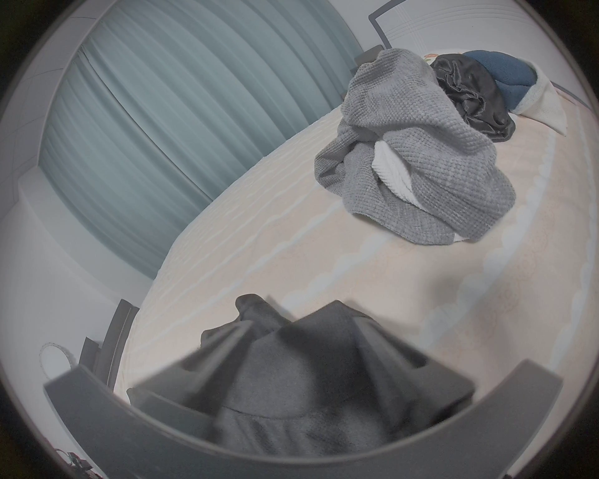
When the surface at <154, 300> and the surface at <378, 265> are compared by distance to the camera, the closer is the surface at <378, 265>.
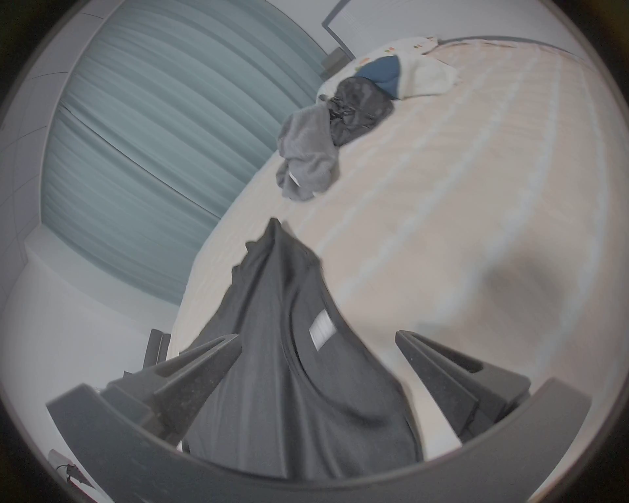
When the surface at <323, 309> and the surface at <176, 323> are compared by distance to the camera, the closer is the surface at <323, 309>.
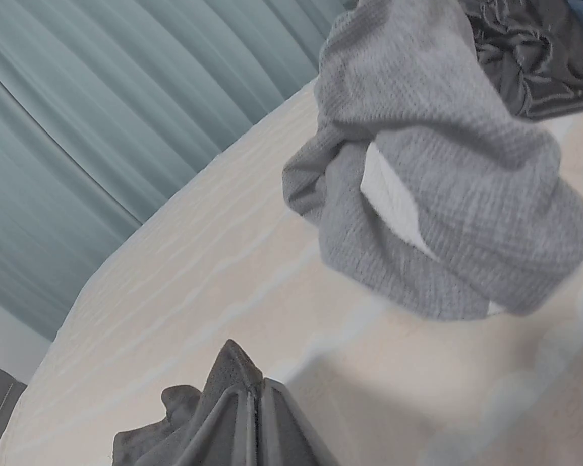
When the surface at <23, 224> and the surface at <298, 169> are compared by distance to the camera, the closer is the surface at <298, 169>.
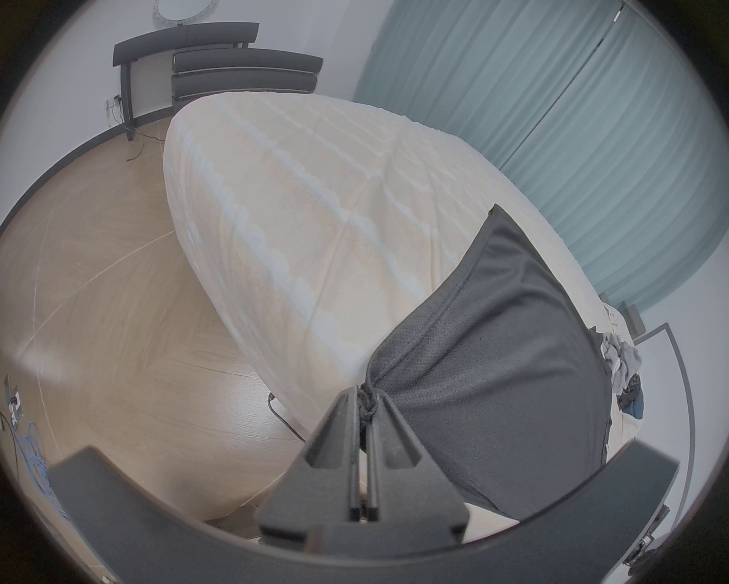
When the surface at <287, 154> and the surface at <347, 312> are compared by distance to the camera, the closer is the surface at <347, 312>.
